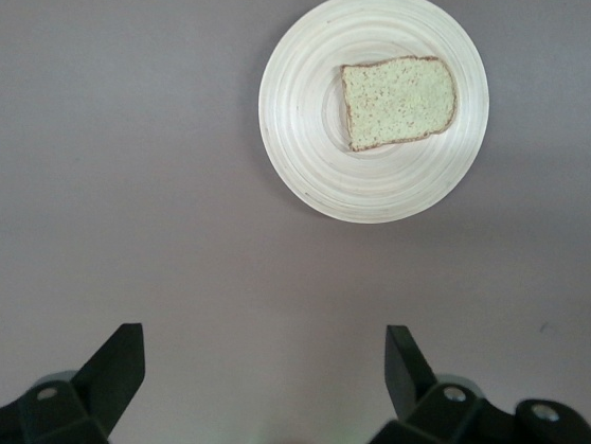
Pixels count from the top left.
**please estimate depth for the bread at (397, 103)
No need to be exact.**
~54 centimeters

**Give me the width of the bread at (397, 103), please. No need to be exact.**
~14 centimeters

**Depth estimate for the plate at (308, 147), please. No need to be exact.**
~57 centimeters

